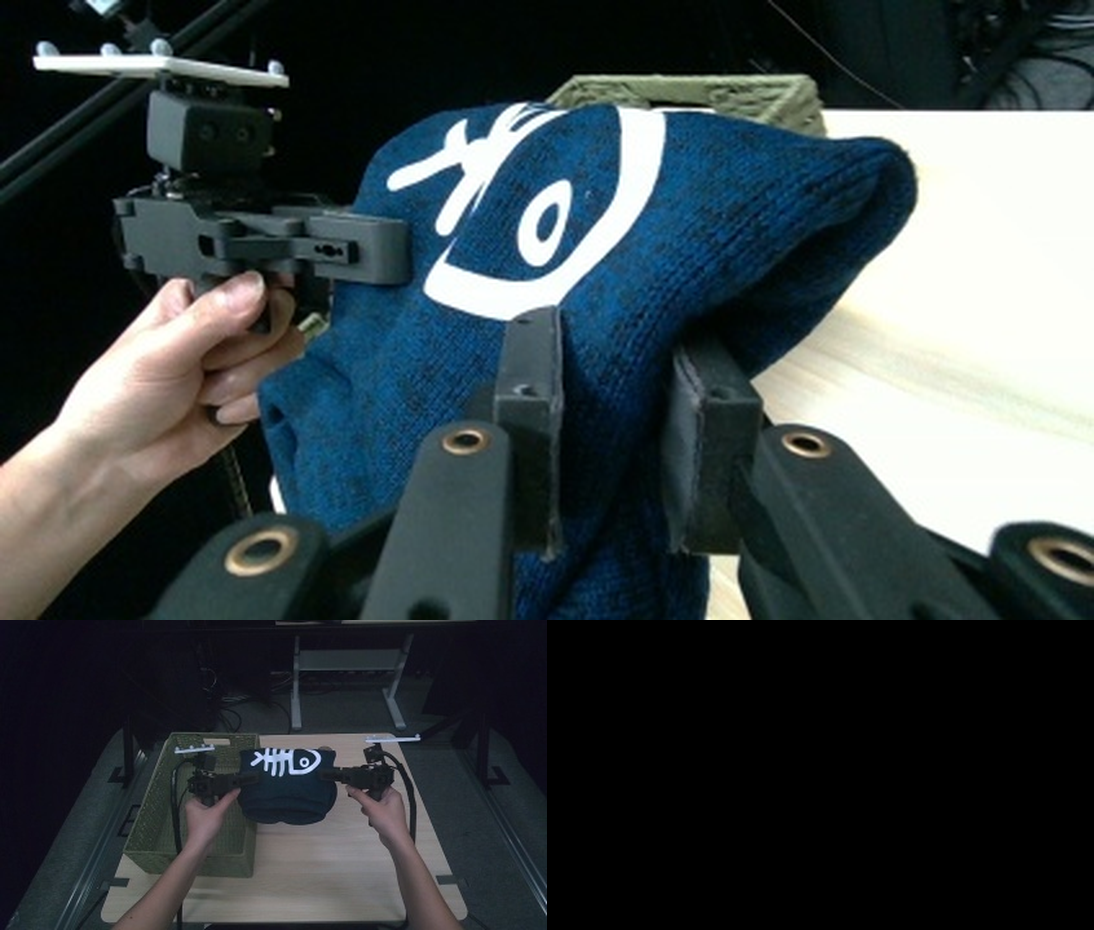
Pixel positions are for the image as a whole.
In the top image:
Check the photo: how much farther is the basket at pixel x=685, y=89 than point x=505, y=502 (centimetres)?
The basket at pixel x=685, y=89 sits 36.3 centimetres further back.
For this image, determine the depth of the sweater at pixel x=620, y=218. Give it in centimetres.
I'd say 9.7 centimetres.
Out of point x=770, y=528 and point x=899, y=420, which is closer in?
It's point x=770, y=528.
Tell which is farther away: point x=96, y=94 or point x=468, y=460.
Point x=96, y=94 is deeper.
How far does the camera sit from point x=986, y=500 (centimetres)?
That's 24.8 centimetres.
